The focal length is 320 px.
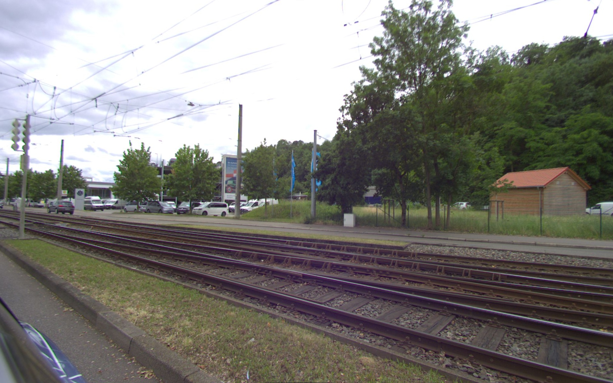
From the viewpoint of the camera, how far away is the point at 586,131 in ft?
134

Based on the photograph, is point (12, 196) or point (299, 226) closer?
point (299, 226)

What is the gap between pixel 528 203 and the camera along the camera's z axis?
3016 cm

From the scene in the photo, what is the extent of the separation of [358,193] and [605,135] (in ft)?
124

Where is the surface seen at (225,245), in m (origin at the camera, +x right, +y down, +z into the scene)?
(-2.64, 1.87, 11.08)

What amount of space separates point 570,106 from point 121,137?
207 feet

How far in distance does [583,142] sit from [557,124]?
7850 millimetres

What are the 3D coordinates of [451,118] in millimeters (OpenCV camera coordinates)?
(9372, -4355, 19955)

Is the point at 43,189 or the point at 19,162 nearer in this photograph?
the point at 19,162

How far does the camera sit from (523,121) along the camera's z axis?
49.6m

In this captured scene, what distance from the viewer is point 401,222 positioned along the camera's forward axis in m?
24.3

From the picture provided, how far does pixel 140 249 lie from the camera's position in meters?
9.94

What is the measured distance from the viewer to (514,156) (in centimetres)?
5001

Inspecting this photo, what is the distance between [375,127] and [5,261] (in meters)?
16.9

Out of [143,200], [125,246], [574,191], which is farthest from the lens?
[143,200]

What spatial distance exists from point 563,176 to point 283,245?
3010cm

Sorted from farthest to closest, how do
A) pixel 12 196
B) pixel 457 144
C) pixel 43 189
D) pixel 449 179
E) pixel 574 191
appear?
pixel 12 196 → pixel 43 189 → pixel 574 191 → pixel 449 179 → pixel 457 144

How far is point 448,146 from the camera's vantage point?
18.5 meters

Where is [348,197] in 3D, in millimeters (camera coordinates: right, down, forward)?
(3702, 525, 25301)

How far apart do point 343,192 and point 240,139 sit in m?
13.1

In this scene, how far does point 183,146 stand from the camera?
38.7 m

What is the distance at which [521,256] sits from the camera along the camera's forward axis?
9703mm
